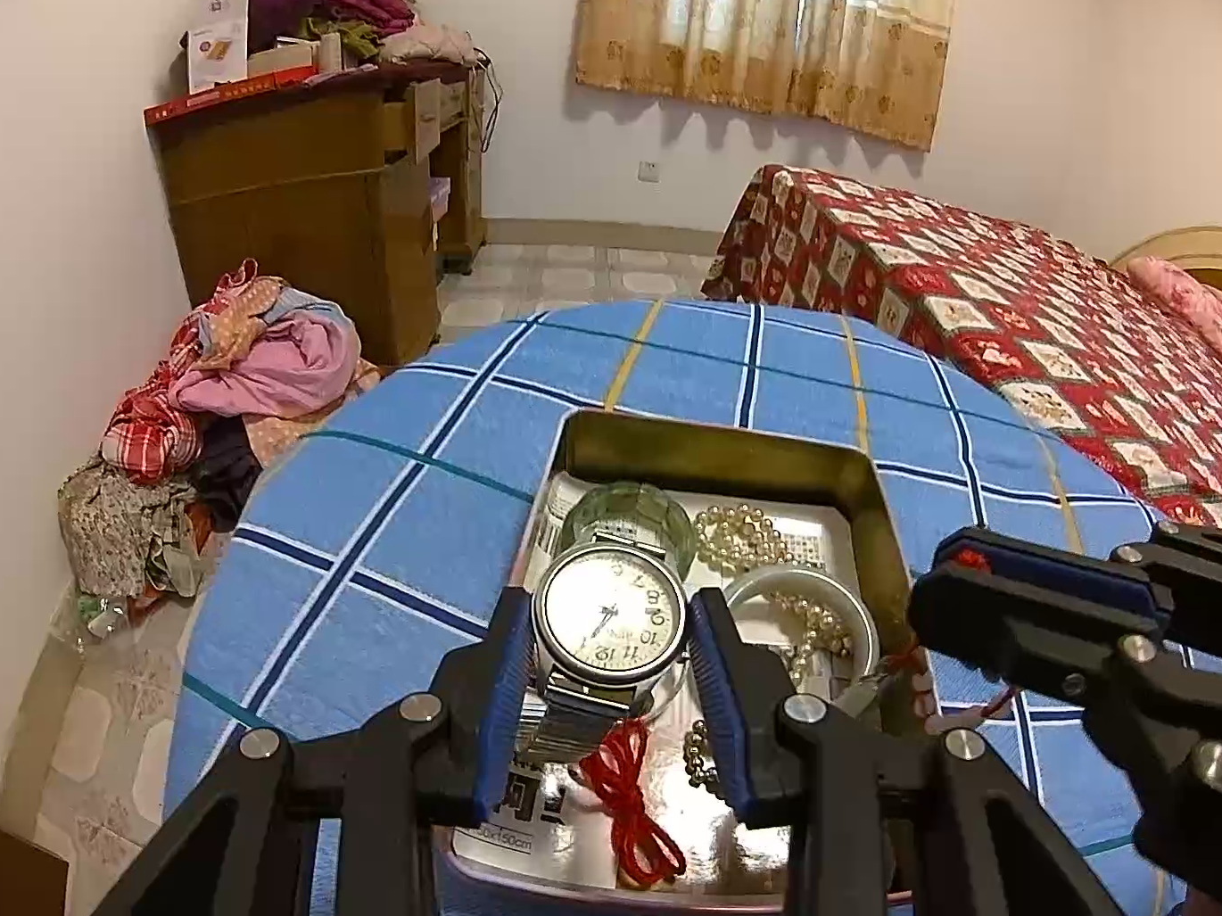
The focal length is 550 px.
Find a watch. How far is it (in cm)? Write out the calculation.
Location: (609, 606)
Edges: (535, 644), (675, 659)
Span in pixels = √((675 - 535)² + (659 - 644)²) = 141 px
Actual span ≈ 2.9 cm
Depth = focal length · actual span / span in pixels = 550 · 2.9 / 141 = 11.3 cm
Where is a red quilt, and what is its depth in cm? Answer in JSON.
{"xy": [1045, 324], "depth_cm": 55.7}
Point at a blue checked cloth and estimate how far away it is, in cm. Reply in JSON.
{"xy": [367, 562], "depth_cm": 21.6}
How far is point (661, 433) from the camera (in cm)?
25.4
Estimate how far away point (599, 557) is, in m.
0.125
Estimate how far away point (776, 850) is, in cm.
14.5
